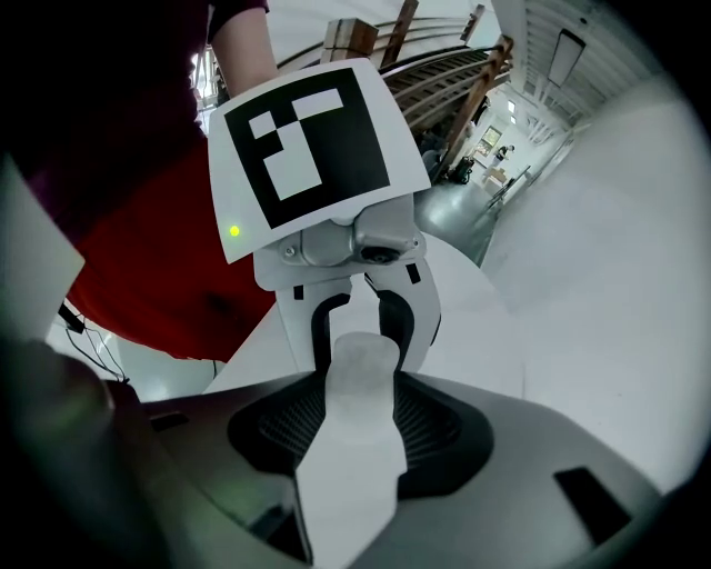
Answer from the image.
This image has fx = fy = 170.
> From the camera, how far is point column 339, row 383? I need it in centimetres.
Maybe 9.6 cm.
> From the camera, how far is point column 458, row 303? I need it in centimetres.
Maybe 31.3 cm.
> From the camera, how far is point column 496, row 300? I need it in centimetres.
Maybe 34.2 cm.
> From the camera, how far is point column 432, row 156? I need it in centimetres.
Maybe 149.0 cm.
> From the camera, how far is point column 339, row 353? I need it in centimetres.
Maybe 10.3 cm.
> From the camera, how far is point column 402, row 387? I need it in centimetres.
Maybe 7.7 cm.
